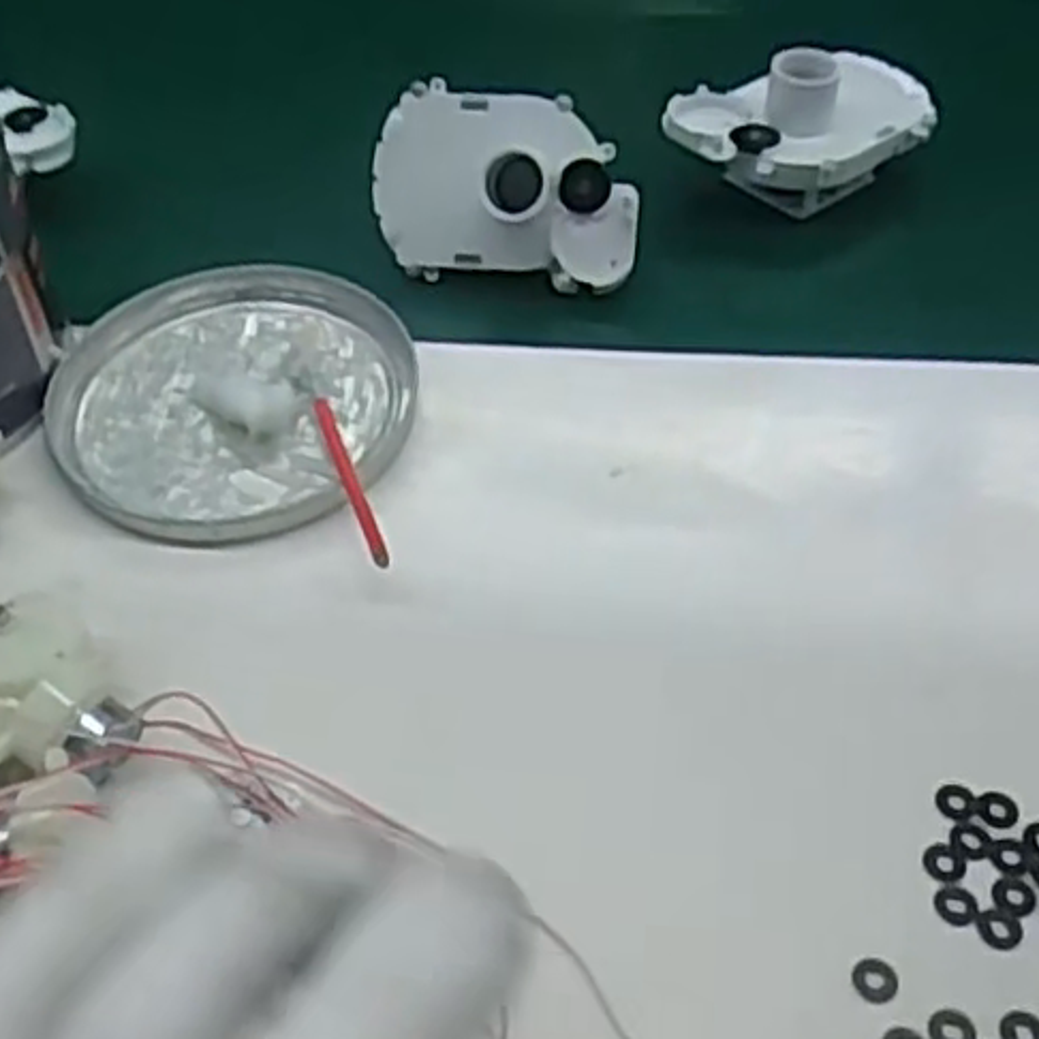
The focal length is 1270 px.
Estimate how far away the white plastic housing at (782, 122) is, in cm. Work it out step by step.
Edges: (704, 160), (912, 75)
True size: about 9.1 cm
Size in pixels = sqrt((912 - 704)^2 + (160 - 75)^2) = 225 px
Depth = focal length * true size / size in pixels = 1270 * 9.1 / 225 = 51.4 cm
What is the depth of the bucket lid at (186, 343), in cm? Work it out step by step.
Edges: (42, 411), (416, 409)
True size: about 13.5 cm
Size in pixels = sqrt((416 - 42)^2 + (411 - 409)^2) = 374 px
Depth = focal length * true size / size in pixels = 1270 * 13.5 / 374 = 45.8 cm
